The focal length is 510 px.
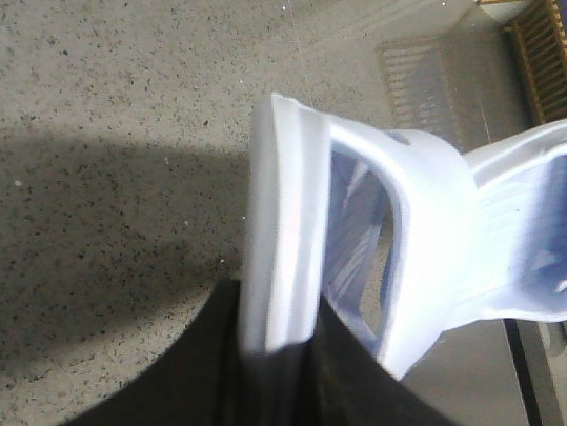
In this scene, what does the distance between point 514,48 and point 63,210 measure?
58.01 inches

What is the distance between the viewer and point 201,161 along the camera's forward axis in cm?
35.2

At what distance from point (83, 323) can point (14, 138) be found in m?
0.10

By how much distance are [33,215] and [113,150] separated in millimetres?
63

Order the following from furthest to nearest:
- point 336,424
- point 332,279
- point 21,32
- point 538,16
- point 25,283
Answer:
point 538,16
point 21,32
point 25,283
point 332,279
point 336,424

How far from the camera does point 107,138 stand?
0.29 meters

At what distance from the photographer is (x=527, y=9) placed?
1.36 m

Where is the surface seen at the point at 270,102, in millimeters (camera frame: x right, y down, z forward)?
(-3, -25, 115)

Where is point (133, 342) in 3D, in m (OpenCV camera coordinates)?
(-0.081, 0.069, 0.277)

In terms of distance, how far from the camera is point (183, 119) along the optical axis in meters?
0.35

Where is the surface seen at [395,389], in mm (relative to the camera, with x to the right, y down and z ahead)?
(17, 26, 78)

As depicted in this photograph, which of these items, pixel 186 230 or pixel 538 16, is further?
pixel 538 16

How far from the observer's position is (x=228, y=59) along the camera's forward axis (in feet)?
1.32

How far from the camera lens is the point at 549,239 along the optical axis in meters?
0.34

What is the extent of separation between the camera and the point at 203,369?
0.08 metres

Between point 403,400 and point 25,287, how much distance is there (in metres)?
0.21

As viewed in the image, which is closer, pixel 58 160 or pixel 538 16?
pixel 58 160

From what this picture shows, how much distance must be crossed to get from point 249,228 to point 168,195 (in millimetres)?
229

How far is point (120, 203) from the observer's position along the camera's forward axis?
0.29m

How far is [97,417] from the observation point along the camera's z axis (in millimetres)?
64

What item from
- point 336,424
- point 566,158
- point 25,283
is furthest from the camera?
point 566,158

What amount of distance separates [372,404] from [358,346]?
20 mm

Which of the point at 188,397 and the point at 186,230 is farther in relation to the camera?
the point at 186,230
